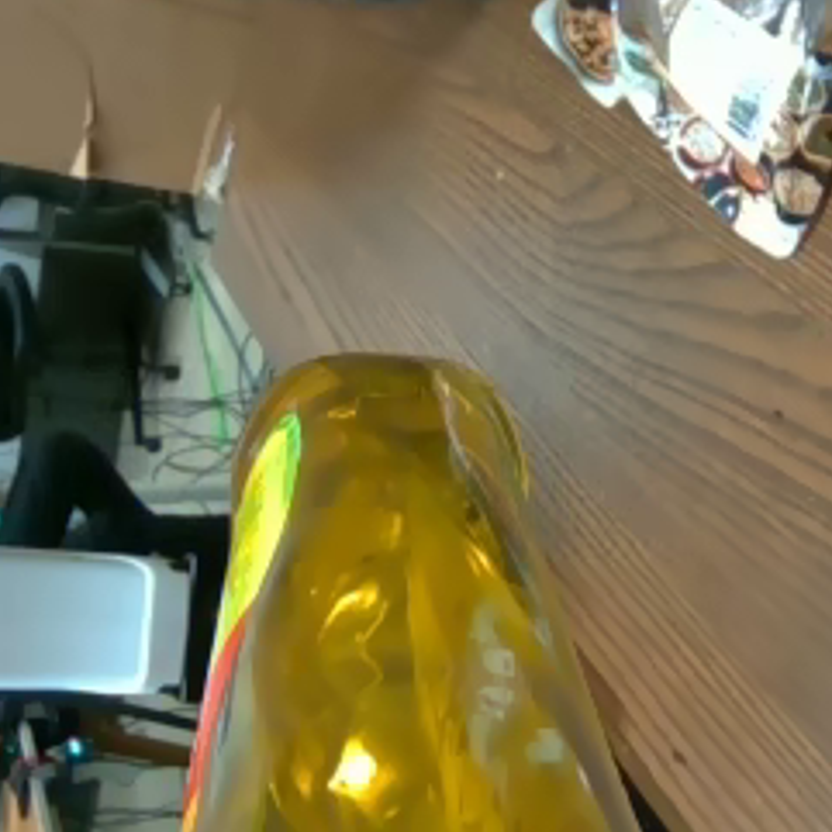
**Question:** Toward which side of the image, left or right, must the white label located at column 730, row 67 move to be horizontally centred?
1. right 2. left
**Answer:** 2

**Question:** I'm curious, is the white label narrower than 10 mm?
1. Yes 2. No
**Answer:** 2

